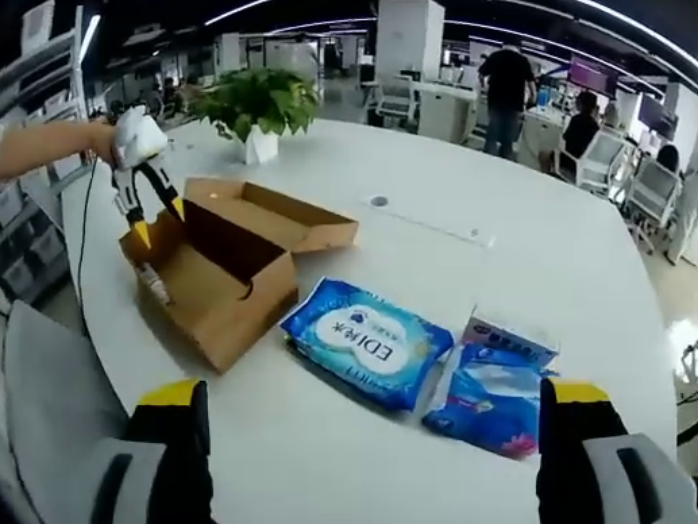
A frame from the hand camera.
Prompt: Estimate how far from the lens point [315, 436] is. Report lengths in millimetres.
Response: approximately 250 millimetres

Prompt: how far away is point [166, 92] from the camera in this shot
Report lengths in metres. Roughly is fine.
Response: approximately 4.11 metres

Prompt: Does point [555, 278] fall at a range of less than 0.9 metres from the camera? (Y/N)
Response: Y

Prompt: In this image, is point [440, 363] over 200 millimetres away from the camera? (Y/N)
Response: Y

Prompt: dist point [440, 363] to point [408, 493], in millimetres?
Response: approximately 159 millimetres

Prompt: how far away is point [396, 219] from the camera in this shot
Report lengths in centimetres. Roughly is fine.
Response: approximately 55 centimetres

